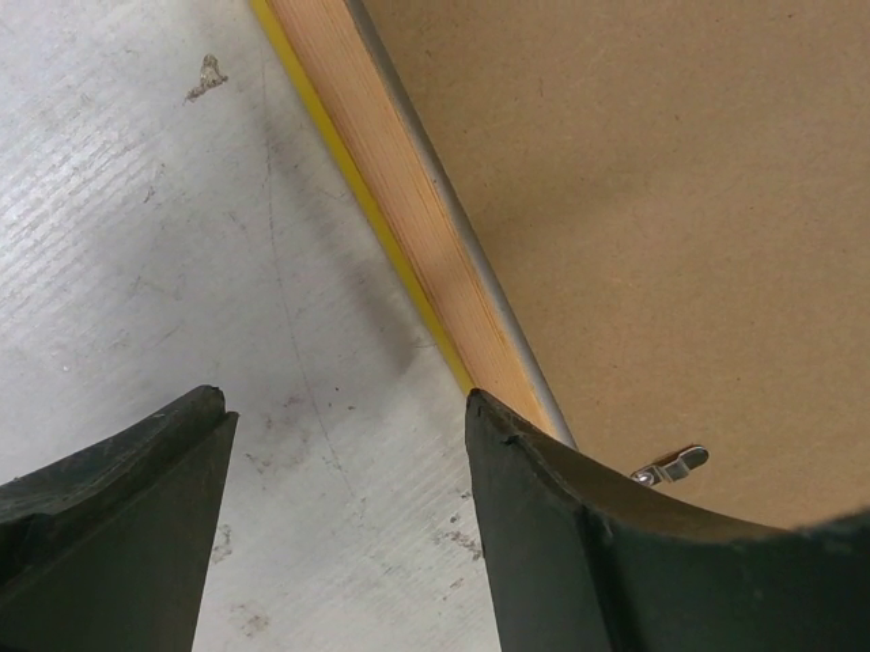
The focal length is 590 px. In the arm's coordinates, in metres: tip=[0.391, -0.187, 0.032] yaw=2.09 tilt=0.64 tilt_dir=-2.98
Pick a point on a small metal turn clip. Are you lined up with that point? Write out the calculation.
Small metal turn clip: pixel (673, 466)
Spot straight below the gripper: (328, 371)
Error right in the picture: about 0.122 m
Error up in the picture: about -0.044 m
Picture right, in the arm's axes = (cos(yaw), sin(yaw)) = (cos(2.09), sin(2.09)) = (-0.496, 0.868)
Picture up, in the arm's axes = (-sin(yaw), cos(yaw)) = (-0.868, -0.496)
Move = error right * picture right + error up * picture up = 0.122 * (-0.496, 0.868) + (-0.044) * (-0.868, -0.496) = (-0.022, 0.128) m
New position = tip + move = (0.391, -0.187) + (-0.022, 0.128) = (0.369, -0.059) m
Length of the move = sqrt((-0.022)^2 + 0.128^2) = 0.130 m
Lined up (within 0.02 m)? 0.130 >= 0.02, so no
